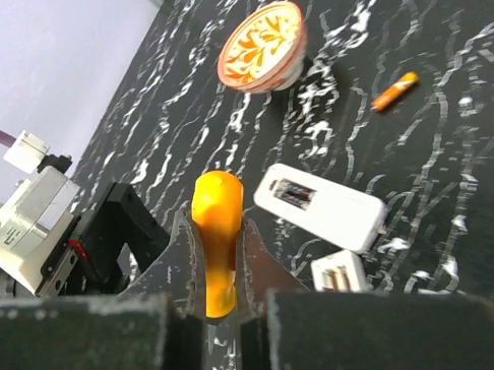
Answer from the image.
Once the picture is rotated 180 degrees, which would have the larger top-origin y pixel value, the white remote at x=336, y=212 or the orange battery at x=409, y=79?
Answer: the orange battery
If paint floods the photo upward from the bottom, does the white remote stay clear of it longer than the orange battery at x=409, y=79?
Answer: no
